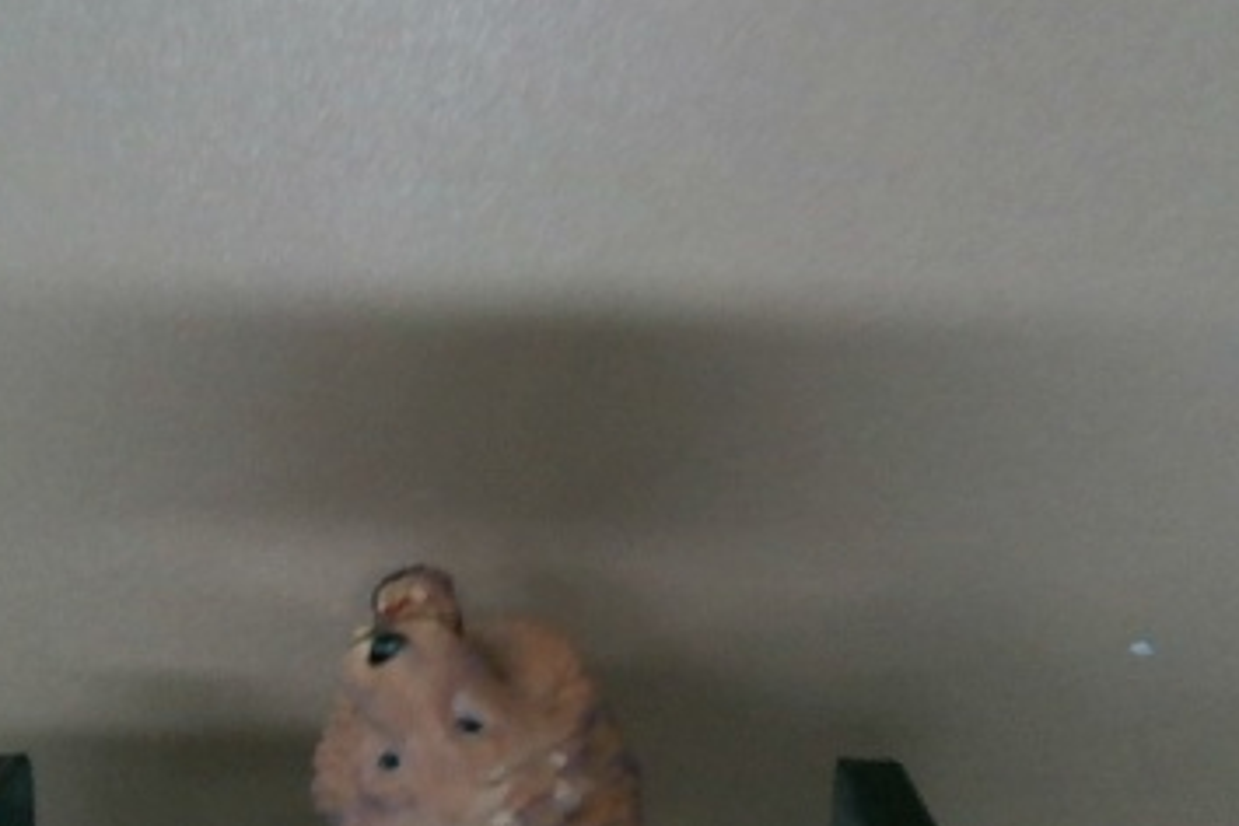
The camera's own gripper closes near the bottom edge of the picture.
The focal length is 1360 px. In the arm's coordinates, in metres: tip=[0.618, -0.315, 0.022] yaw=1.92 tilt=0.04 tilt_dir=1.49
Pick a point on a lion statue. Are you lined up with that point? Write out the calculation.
Lion statue: at (460, 824)
Spot straight below the gripper: (436, 790)
Gap right in the image ≈ 0.004 m
Gap up in the image ≈ 0.014 m (measured in the arm's xy plane; from this camera angle, the point appears below the landing spot)
Image right, in the arm's axes = (cos(yaw), sin(yaw)) = (cos(1.92), sin(1.92)) = (-0.342, 0.940)
Image up, in the arm's axes = (-sin(yaw), cos(yaw)) = (-0.940, -0.342)
Move = gap right × image right + gap up × image up = 0.004 × (-0.342, 0.940) + 0.014 × (-0.940, -0.342) = (-0.015, -0.001) m
New position = tip + move = (0.618, -0.315) + (-0.015, -0.001) = (0.603, -0.316) m
Length of the move = √((-0.015)² + (-0.001)²) = 0.015 m
Lined up (within 0.02 m)? 0.015 < 0.02, so yes
